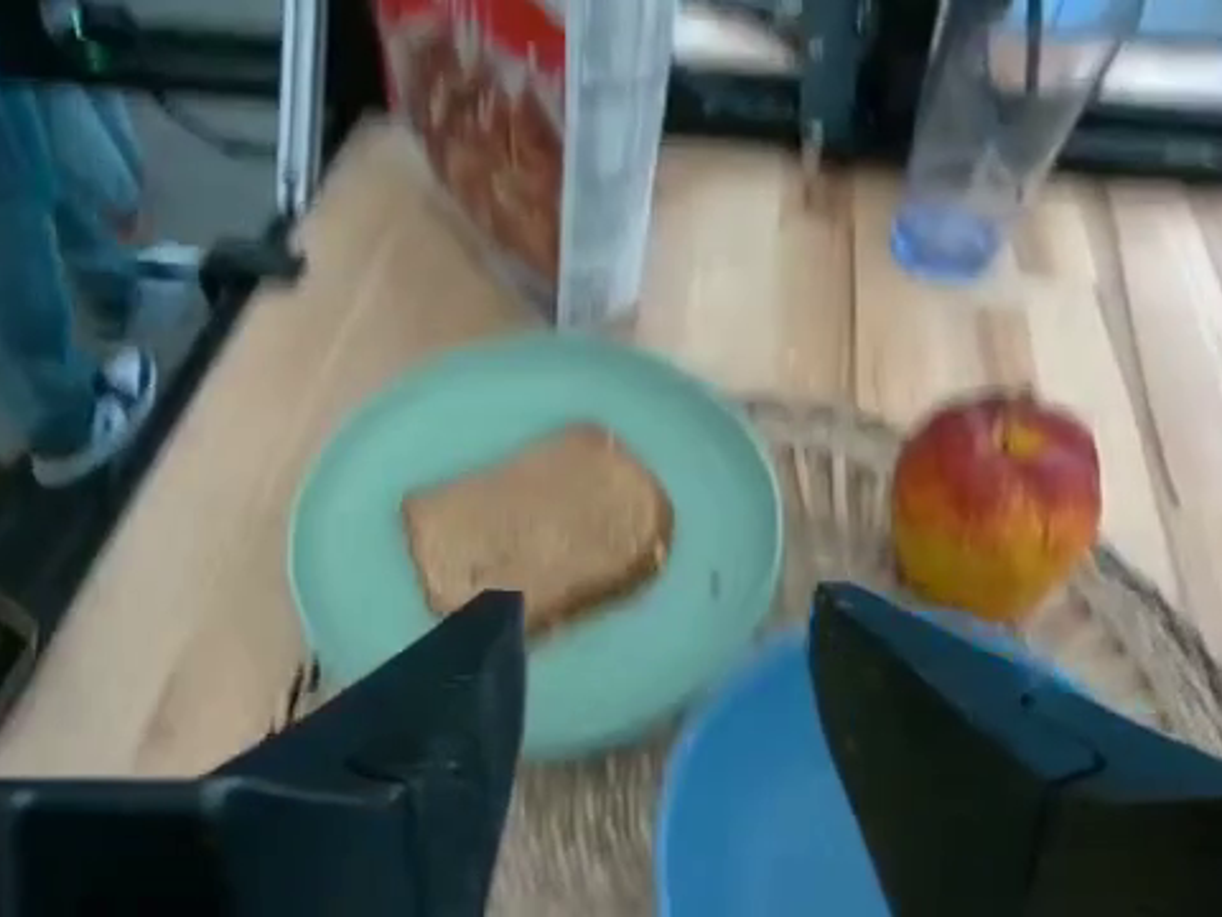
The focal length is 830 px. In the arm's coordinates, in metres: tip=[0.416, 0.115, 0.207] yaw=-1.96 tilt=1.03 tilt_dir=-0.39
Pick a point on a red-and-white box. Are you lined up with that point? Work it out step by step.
Red-and-white box: pixel (530, 128)
Where the gripper would land if lowered straight down: (641, 857)
Offset right in the picture ≈ -0.042 m
Offset up in the picture ≈ 0.281 m
Picture right, in the arm's axes = (cos(yaw), sin(yaw)) = (cos(-1.96), sin(-1.96)) = (-0.379, -0.925)
Picture up, in the arm's axes = (-sin(yaw), cos(yaw)) = (0.925, -0.379)
Move = offset right × picture right + offset up × picture up = -0.042 × (-0.379, -0.925) + 0.281 × (0.925, -0.379) = (0.276, -0.068) m
Target = tip + move = (0.416, 0.115) + (0.276, -0.068) = (0.692, 0.047) m
Distance to move = √(0.276² + (-0.068)²) = 0.284 m
Lined up (within 0.02 m)? 0.284 ≥ 0.02, so no
